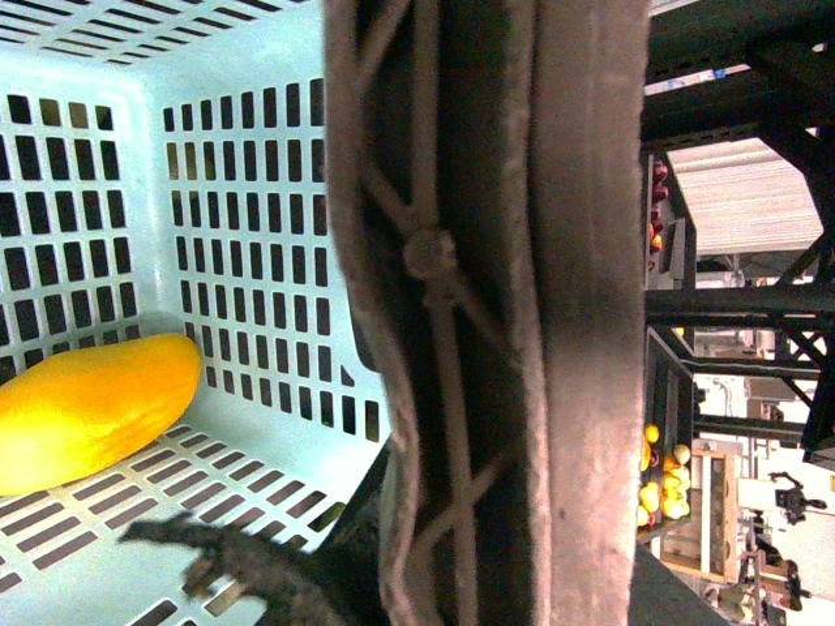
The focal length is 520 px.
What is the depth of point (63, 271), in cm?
28.0
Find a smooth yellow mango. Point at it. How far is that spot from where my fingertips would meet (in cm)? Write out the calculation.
Where the fingertips would meet: pixel (462, 429), depth ≈ 10.2 cm
Smooth yellow mango: pixel (88, 407), depth ≈ 25.3 cm
Forward = object depth − fingertip depth = 25.3 − 10.2 = 15.1 cm
Right of the fingertips ≈ -17.0 cm
Down from the fingertips ≈ 2.2 cm
Total distance = √(forward² + right² + down²) = √(15.1² + (-17.0)² + 2.2²) = 22.8 cm
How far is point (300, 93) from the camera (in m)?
0.252
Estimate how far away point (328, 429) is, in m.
0.298
